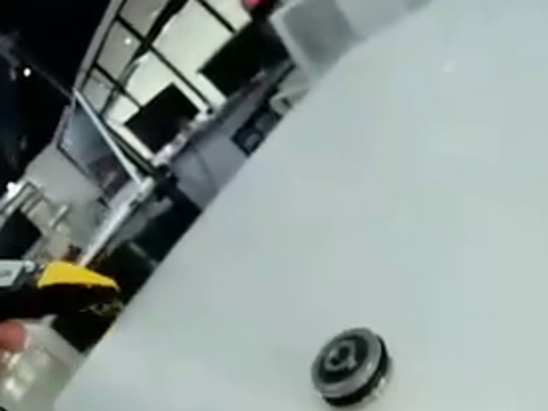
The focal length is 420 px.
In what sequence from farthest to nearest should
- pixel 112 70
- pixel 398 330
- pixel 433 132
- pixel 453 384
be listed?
pixel 112 70 → pixel 433 132 → pixel 398 330 → pixel 453 384

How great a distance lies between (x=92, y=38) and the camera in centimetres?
380.2

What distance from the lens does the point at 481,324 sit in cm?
18.5

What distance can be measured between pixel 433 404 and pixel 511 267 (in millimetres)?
86

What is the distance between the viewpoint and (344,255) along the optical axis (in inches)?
12.90

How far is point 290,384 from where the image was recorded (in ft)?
0.805

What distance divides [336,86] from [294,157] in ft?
1.022

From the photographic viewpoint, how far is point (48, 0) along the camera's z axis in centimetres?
292.2

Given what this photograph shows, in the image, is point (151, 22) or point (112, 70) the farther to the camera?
point (112, 70)

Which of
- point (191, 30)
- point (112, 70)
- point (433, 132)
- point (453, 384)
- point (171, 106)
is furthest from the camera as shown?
point (112, 70)

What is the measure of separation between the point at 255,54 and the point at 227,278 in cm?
295.2

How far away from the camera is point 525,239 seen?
207 millimetres

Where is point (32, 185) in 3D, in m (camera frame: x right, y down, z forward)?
(-2.786, -0.319, 4.340)

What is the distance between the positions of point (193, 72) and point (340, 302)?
3962 mm

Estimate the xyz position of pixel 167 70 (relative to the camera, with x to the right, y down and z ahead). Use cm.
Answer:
(-102.2, -139.8, 401.9)

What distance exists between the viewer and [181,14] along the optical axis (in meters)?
3.473

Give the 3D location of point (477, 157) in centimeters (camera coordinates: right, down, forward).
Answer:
(16.0, -4.2, 30.3)

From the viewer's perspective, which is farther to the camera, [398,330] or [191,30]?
[191,30]

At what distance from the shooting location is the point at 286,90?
1.971m

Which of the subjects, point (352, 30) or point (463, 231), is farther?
point (352, 30)

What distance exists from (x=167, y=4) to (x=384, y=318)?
3.849 m

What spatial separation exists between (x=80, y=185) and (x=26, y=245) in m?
1.288

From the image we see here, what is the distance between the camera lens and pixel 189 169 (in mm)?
2348
